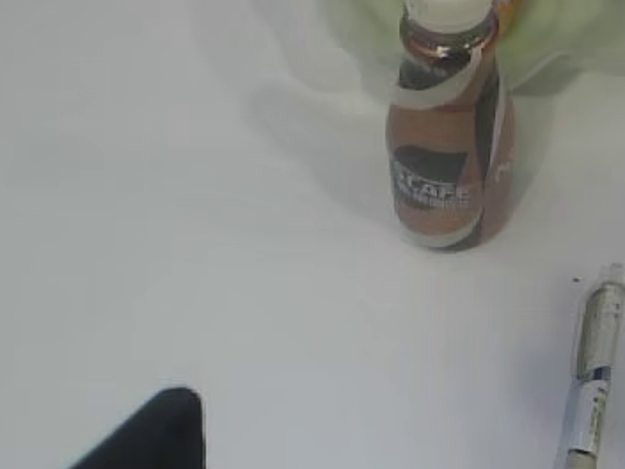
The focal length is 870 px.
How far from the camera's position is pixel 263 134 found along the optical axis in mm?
479

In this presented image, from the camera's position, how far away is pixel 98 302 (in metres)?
0.440

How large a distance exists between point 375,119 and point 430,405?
0.539 ft

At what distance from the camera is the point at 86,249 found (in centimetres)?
45.7

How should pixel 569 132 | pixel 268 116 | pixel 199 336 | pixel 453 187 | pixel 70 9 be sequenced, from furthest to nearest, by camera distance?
pixel 70 9, pixel 268 116, pixel 569 132, pixel 199 336, pixel 453 187

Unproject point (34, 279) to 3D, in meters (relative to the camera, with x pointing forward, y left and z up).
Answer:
(0.452, 0.137, -0.022)

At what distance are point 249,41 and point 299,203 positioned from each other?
0.118 m

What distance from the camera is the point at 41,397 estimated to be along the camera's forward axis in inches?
16.53

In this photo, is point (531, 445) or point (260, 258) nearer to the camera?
point (531, 445)

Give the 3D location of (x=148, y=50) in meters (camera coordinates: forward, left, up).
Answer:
(0.521, 0.095, 0.107)

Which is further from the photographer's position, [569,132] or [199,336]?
[569,132]

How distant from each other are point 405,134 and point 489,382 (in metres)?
0.121

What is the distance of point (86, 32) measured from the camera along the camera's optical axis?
53.4 cm

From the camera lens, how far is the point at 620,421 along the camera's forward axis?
373mm

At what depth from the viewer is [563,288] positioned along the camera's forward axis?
408 mm

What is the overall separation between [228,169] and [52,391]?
139 millimetres

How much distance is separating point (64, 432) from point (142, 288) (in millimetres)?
75

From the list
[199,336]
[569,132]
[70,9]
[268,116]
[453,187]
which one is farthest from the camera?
[70,9]

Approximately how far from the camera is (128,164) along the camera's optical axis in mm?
481

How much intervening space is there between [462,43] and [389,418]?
0.171 meters

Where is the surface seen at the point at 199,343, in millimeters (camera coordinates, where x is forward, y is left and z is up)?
(421, 53, -52)

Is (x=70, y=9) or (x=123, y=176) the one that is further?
(x=70, y=9)

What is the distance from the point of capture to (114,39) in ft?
1.735
